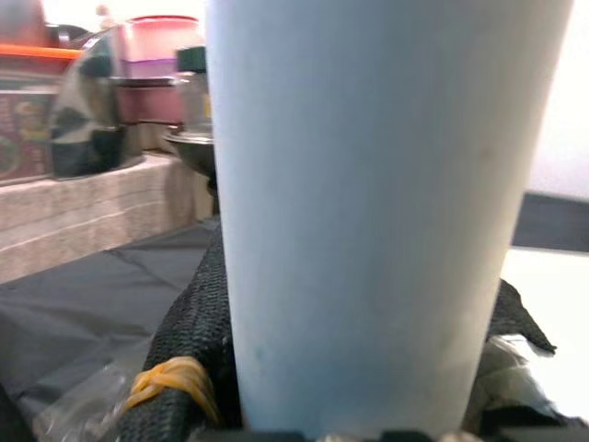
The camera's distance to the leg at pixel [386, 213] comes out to 5 cm.
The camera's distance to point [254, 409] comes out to 7 cm.
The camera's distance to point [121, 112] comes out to 94 cm.
